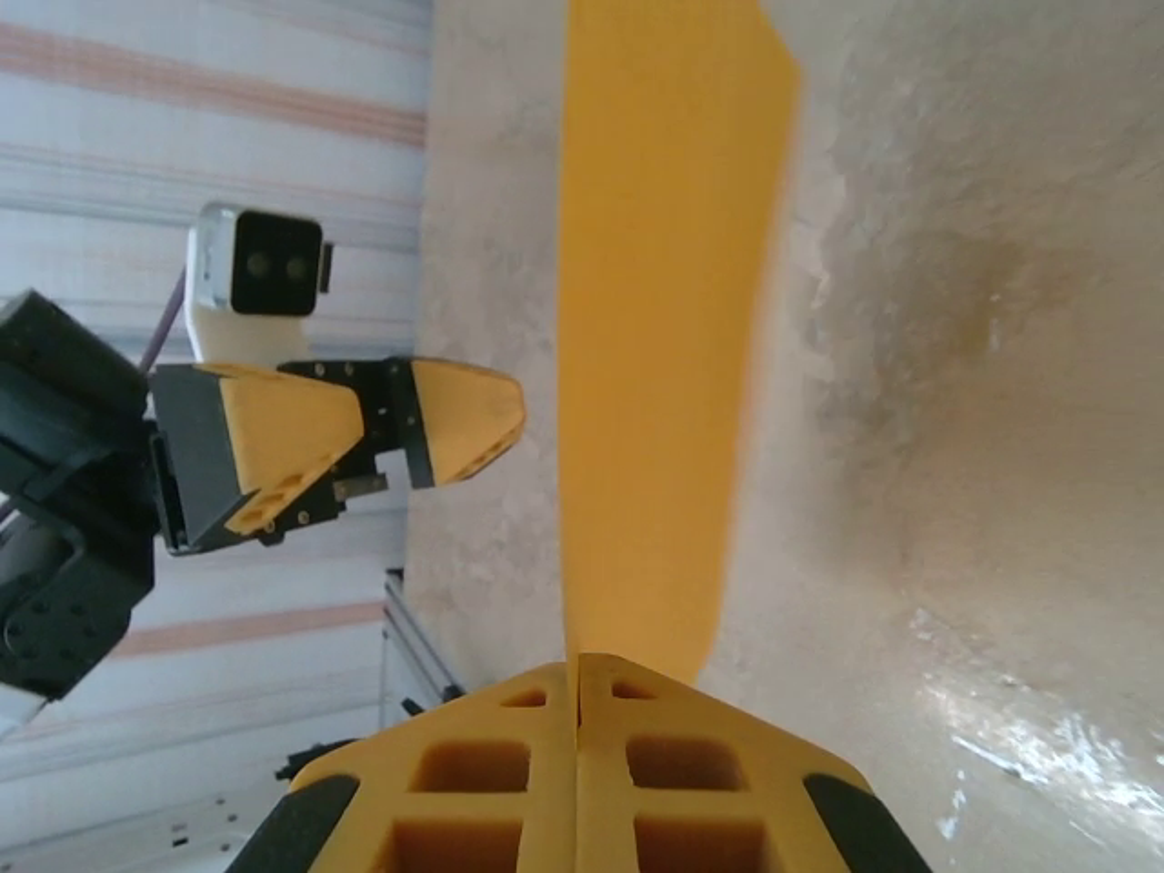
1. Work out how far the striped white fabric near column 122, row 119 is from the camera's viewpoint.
23.0 in
